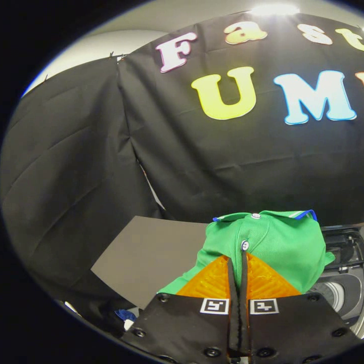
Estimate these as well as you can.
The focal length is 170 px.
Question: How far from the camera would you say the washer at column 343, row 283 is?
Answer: 21.3 cm

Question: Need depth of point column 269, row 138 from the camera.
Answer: 69.8 cm

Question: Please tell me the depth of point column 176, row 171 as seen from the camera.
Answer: 103.4 cm

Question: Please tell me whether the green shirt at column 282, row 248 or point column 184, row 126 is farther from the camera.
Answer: Point column 184, row 126

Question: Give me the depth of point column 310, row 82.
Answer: 44.9 cm

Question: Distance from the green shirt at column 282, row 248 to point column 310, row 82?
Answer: 82.4 cm

